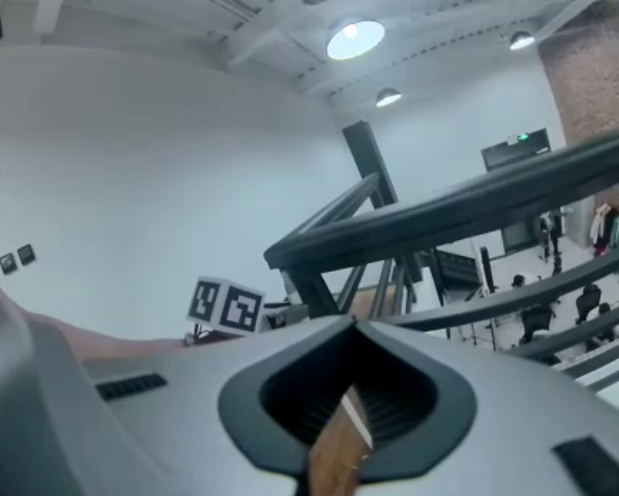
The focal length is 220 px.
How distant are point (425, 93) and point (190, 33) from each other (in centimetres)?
531.8

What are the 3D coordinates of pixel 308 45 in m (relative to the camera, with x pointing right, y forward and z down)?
(-0.178, 2.510, -3.133)

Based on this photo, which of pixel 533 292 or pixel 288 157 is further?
pixel 288 157

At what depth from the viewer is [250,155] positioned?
7.812 ft

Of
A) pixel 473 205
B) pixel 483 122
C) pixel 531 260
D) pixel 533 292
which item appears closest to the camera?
pixel 473 205

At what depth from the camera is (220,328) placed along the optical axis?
0.299 metres

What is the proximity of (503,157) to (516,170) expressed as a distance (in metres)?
6.515

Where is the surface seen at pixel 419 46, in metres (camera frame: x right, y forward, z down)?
(2.420, 3.247, -4.701)

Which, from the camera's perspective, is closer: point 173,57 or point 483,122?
point 173,57

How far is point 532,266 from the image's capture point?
4050mm

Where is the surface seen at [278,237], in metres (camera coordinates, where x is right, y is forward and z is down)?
(-0.370, 2.579, -0.113)

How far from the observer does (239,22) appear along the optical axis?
1.653 m

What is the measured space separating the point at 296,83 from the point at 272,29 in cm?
210.2

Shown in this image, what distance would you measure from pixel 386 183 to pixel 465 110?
17.352 ft

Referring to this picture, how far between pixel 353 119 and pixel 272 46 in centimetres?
337.3

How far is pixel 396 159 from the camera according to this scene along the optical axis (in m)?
5.146

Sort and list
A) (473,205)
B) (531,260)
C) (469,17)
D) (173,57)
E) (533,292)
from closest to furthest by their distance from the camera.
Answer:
1. (473,205)
2. (533,292)
3. (173,57)
4. (469,17)
5. (531,260)

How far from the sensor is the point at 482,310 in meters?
0.326

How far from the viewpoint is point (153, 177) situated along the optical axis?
148.3 cm

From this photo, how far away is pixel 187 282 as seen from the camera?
5.419 feet

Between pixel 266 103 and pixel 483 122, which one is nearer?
pixel 266 103

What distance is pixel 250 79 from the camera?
244.4 centimetres

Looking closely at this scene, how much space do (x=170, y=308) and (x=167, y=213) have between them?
689 millimetres
